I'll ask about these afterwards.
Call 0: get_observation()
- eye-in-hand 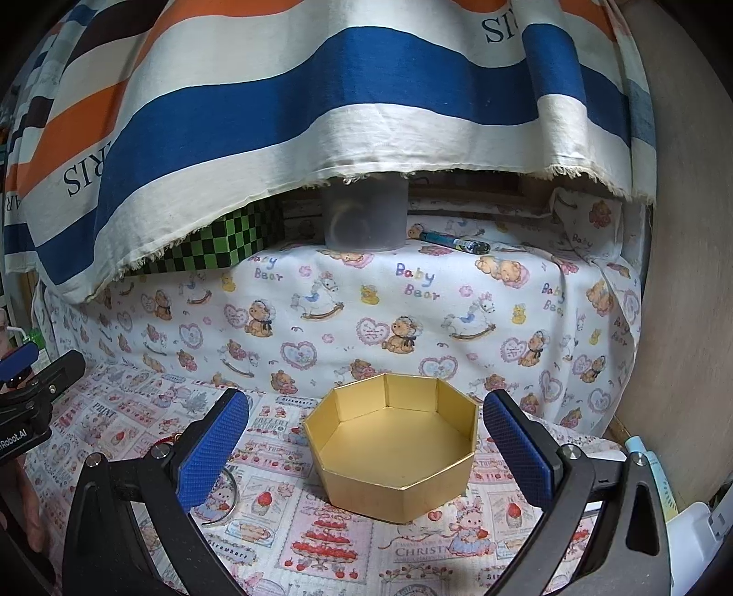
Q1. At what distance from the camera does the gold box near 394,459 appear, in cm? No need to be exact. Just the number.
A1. 19

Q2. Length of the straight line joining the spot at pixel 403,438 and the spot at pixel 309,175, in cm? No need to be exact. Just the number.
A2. 21

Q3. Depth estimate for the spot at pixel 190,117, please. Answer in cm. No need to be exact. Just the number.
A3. 13

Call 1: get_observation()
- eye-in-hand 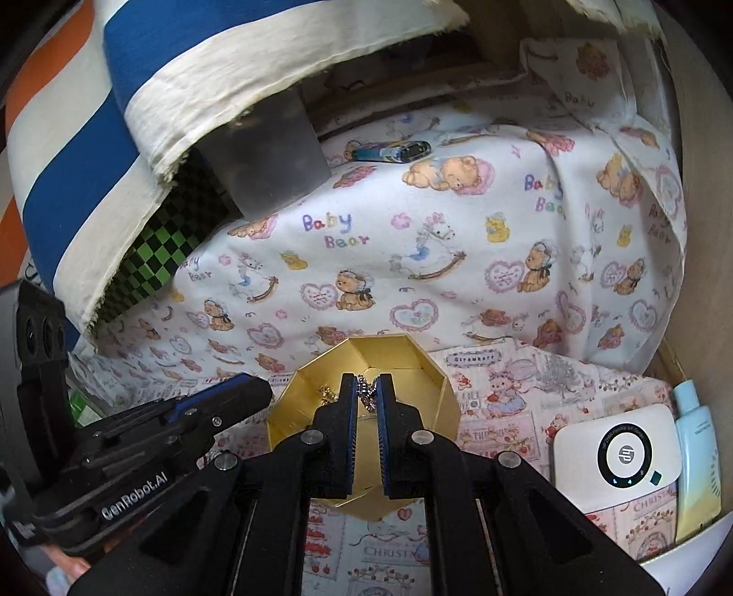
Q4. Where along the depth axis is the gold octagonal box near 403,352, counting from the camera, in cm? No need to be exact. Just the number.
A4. 20

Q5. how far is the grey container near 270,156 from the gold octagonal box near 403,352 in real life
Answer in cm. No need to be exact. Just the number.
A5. 16

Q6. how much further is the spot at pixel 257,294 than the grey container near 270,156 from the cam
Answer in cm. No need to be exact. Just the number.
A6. 5

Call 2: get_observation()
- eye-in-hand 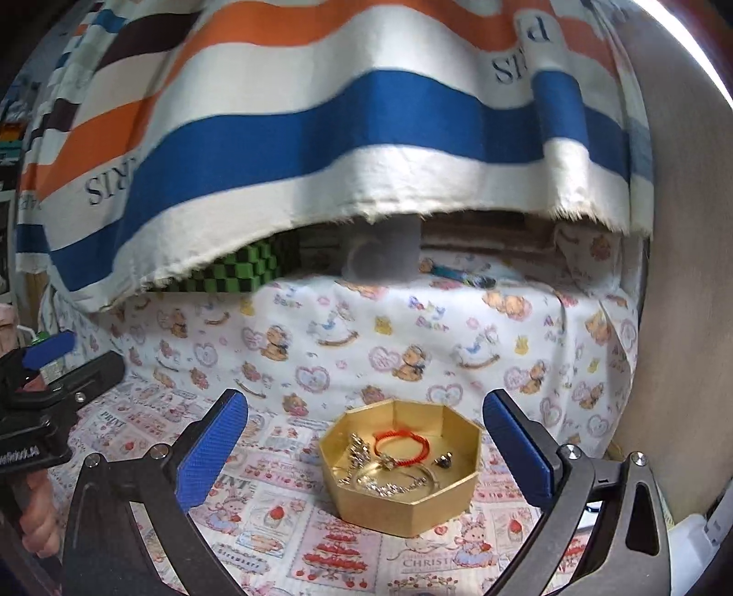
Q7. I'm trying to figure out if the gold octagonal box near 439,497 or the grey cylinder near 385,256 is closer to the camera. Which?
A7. gold octagonal box

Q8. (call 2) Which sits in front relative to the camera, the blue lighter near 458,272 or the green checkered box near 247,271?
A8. green checkered box

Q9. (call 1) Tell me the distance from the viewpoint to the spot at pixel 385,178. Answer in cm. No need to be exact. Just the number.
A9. 14

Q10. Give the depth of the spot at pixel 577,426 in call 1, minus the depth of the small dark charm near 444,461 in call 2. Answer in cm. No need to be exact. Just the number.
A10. -8

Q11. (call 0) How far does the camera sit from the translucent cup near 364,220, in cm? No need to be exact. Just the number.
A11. 23

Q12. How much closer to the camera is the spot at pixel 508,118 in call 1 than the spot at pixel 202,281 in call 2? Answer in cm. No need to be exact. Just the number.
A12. 6

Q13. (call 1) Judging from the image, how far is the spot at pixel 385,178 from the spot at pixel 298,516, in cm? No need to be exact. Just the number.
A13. 15

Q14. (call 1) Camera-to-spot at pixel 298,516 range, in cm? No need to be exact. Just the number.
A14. 5

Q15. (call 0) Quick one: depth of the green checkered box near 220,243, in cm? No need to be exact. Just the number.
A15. 20

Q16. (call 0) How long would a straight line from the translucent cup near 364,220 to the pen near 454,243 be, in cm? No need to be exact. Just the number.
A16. 8

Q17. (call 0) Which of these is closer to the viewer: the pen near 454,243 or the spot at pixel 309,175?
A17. spot at pixel 309,175

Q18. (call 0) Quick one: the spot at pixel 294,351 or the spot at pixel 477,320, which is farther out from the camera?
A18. spot at pixel 294,351

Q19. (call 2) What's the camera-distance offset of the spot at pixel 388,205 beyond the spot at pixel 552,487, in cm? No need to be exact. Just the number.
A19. 12

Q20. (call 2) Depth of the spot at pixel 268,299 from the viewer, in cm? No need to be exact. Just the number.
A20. 25

